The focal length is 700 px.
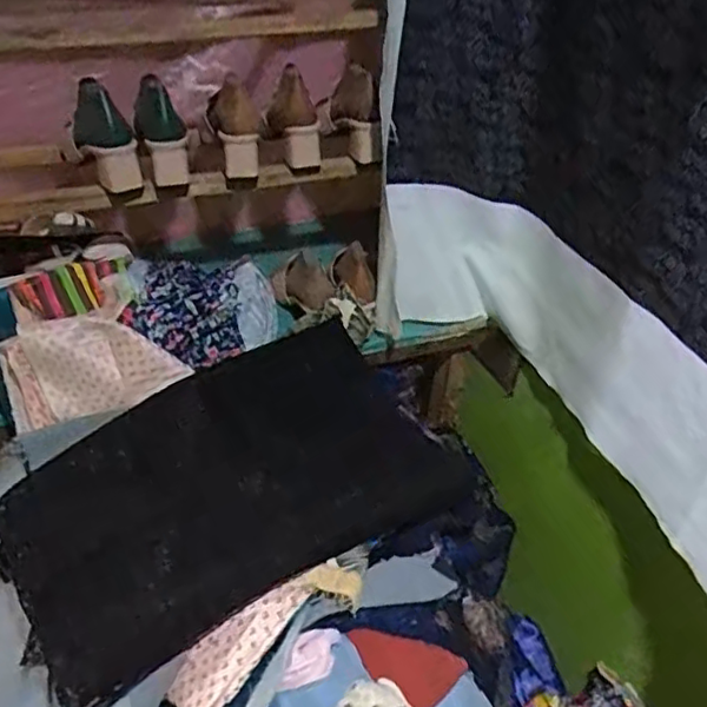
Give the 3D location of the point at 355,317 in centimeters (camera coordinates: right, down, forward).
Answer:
(0.3, -5.3, 104.2)

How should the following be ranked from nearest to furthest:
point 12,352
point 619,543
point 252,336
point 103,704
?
point 103,704 < point 12,352 < point 252,336 < point 619,543

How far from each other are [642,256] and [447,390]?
1.580ft

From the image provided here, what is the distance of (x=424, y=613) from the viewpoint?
76.8cm

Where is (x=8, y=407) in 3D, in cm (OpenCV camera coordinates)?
(-45.1, 7.0, 91.7)

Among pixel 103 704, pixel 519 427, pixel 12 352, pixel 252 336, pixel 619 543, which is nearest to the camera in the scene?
pixel 103 704

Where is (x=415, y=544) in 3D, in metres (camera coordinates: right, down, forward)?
(0.073, 0.227, 0.830)

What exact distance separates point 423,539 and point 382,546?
2.49 inches

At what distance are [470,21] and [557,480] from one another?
2.409 ft

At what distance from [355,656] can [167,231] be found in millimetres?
823

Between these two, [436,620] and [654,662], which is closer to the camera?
[436,620]

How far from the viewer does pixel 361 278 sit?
3.342ft

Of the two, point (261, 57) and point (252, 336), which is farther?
point (261, 57)

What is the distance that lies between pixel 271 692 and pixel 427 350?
2.021 ft

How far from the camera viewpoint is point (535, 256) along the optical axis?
1.010m

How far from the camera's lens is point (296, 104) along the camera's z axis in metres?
0.986

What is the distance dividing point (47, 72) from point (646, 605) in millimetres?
1162

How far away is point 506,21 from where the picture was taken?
0.900m

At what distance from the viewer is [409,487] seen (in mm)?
888

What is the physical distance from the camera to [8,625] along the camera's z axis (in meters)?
0.879

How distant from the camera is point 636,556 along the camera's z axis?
41.01 inches

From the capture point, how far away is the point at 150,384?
91.0 centimetres

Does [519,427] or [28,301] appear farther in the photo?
[519,427]
